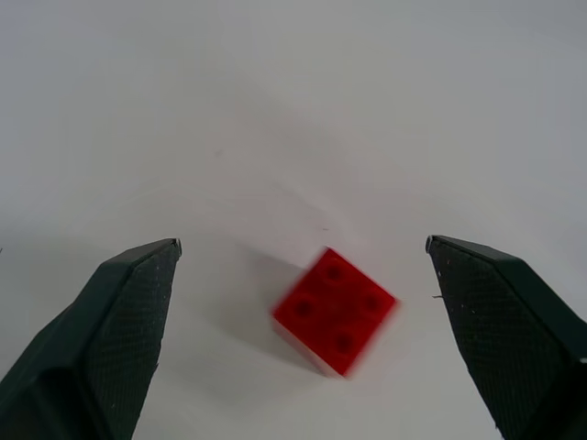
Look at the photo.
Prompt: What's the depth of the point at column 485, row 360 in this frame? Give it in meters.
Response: 0.076 m

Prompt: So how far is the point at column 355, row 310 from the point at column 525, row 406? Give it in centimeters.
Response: 6.3 cm

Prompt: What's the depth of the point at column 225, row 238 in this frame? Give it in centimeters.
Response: 16.9 cm

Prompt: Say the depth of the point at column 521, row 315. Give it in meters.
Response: 0.065 m

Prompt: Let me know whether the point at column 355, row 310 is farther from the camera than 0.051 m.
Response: yep

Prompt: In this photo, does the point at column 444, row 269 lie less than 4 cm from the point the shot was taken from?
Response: nope

